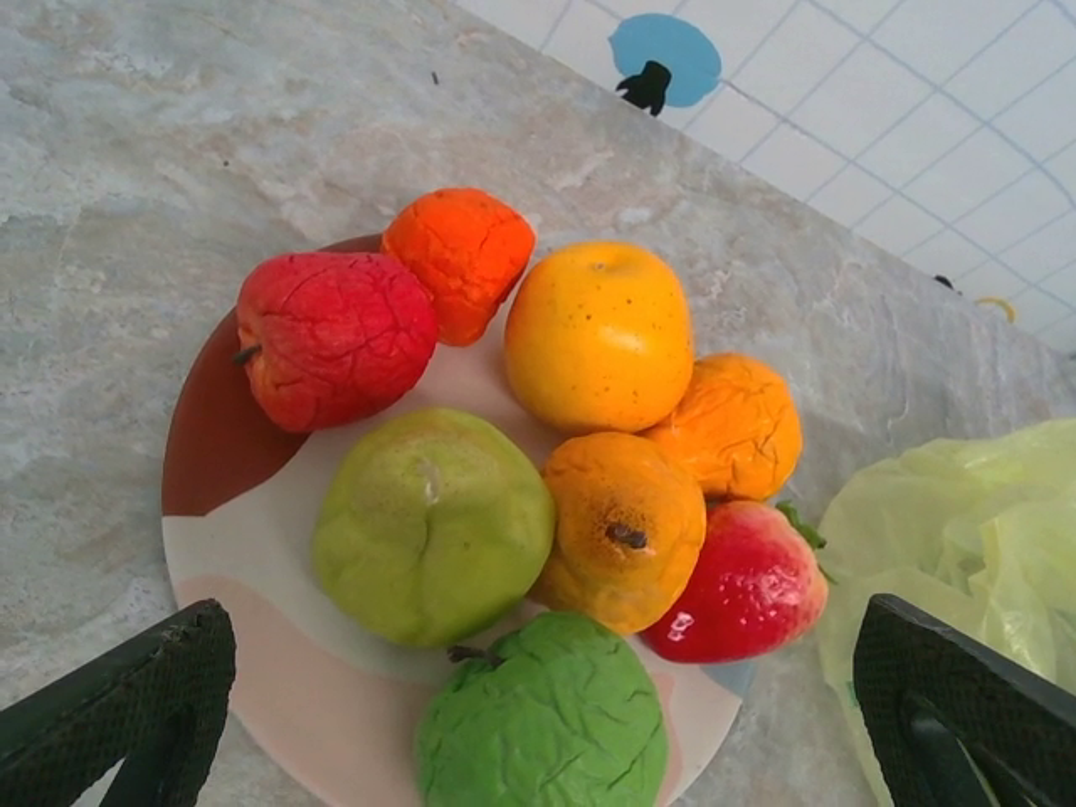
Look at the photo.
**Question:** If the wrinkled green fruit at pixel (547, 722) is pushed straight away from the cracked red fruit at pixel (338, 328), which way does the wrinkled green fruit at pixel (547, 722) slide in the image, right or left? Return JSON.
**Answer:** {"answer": "right"}

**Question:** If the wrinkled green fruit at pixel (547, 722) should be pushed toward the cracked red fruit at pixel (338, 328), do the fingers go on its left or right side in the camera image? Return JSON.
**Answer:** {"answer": "right"}

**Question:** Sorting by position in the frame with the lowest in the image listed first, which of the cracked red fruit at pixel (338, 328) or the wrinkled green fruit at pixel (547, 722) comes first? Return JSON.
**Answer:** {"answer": "the wrinkled green fruit"}

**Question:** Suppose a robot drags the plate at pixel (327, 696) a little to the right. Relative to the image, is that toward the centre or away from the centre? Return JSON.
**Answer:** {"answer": "toward the centre"}

